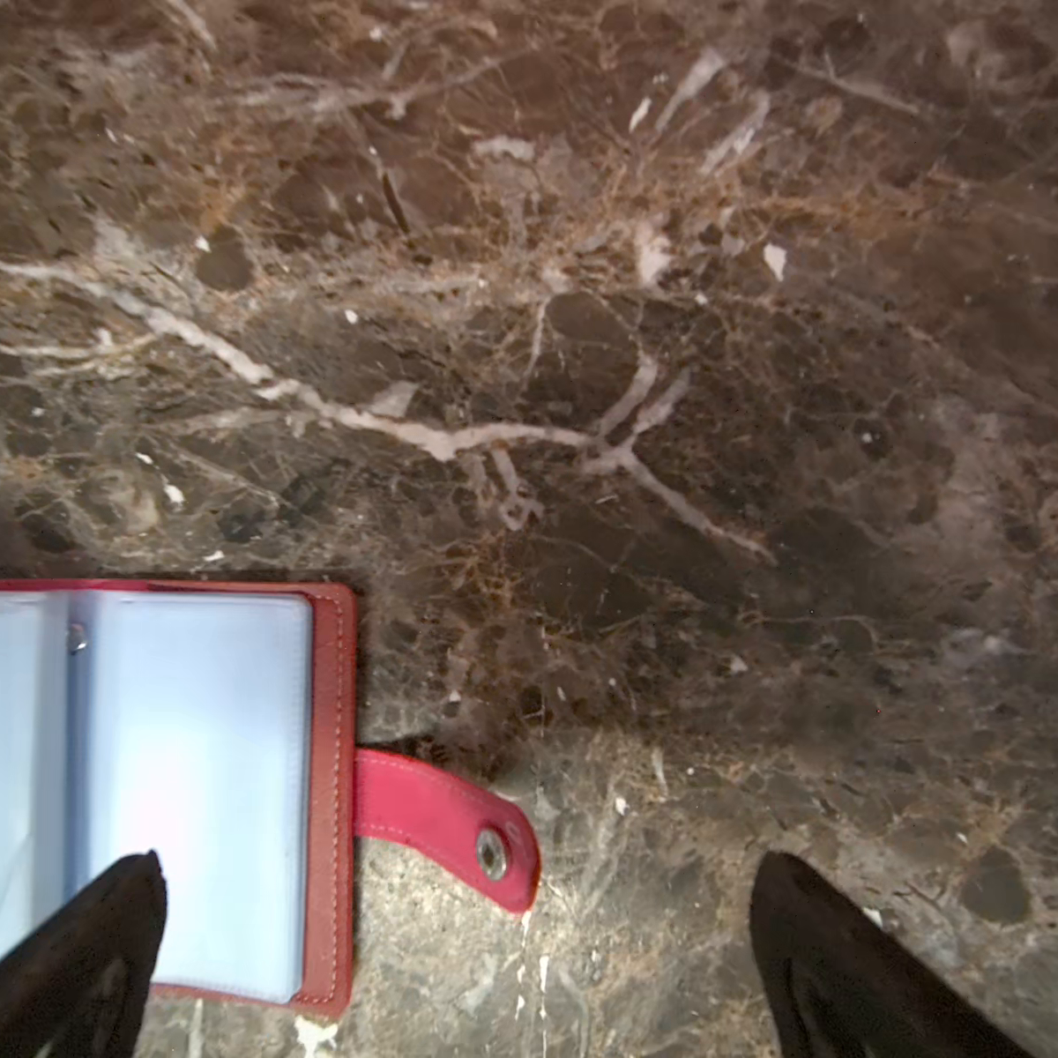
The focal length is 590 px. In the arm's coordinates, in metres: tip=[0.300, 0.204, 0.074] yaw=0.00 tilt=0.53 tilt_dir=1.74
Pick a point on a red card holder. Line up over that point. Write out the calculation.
Red card holder: at (380, 795)
Where the gripper would land: (471, 796)
Offset right in the picture ≈ -0.024 m
Offset up in the picture ≈ -0.006 m
Picture right, in the arm's axes = (cos(yaw), sin(yaw)) = (cos(0.00), sin(0.00)) = (1.000, 0.000)
Picture up, in the arm's axes = (-sin(yaw), cos(yaw)) = (0.000, 1.000)
Move = offset right × picture right + offset up × picture up = -0.024 × (1.000, 0.000) + (-0.006) × (0.000, 1.000) = (-0.024, -0.006) m
Target = tip + move = (0.300, 0.204) + (-0.024, -0.006) = (0.276, 0.198) m
Distance to move = √((-0.024)² + (-0.006)²) = 0.025 m
Already lined up (within 0.02 m)? 0.025 ≥ 0.02, so no
